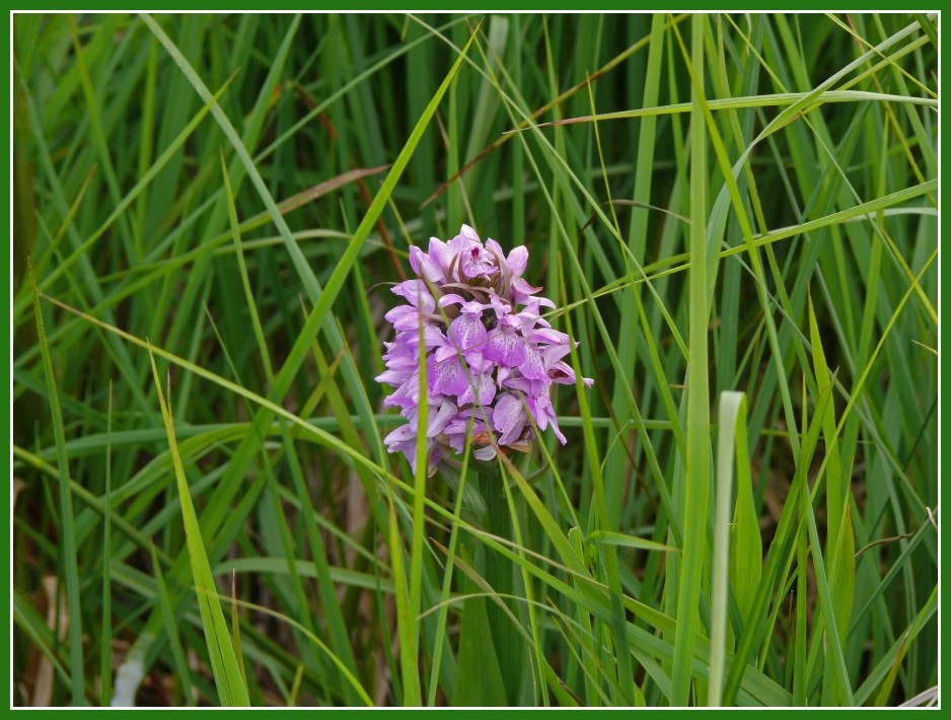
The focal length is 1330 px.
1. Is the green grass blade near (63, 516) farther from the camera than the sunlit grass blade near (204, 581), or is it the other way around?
The green grass blade.
